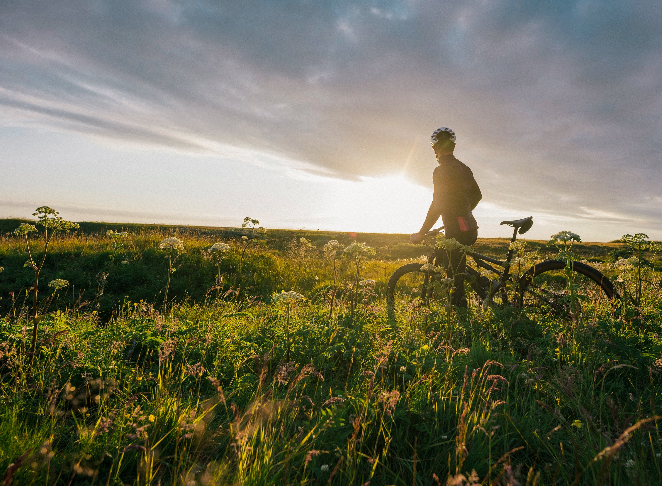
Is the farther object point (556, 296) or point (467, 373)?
point (556, 296)

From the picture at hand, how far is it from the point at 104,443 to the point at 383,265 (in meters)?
14.0

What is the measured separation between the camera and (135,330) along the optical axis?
14.9 ft

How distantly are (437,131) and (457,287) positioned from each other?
285 cm

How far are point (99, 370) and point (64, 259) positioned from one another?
11.4m

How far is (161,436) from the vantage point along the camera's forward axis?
2.93 m

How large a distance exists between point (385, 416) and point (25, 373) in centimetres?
317

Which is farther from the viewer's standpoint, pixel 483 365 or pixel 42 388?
pixel 483 365

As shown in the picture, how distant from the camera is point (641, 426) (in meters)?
2.66

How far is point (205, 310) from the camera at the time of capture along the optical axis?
21.9 feet

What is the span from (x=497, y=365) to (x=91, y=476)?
337 centimetres

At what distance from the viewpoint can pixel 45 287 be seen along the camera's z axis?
10.9 meters

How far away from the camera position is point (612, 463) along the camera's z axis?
2.33 meters

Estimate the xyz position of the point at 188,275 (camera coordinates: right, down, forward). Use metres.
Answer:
(-4.42, 1.00, 12.23)

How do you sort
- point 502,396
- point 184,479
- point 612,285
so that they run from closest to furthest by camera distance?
point 184,479
point 502,396
point 612,285

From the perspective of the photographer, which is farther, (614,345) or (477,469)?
(614,345)

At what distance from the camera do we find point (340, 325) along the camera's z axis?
16.1 ft

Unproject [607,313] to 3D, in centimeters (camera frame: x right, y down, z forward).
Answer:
(417, 107, 523)

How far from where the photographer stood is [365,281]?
5969 millimetres

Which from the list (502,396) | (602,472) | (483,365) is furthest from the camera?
(483,365)

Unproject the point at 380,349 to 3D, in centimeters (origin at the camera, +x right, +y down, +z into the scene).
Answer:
(56, 113, 398)

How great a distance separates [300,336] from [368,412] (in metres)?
1.56

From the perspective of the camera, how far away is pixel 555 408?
307cm
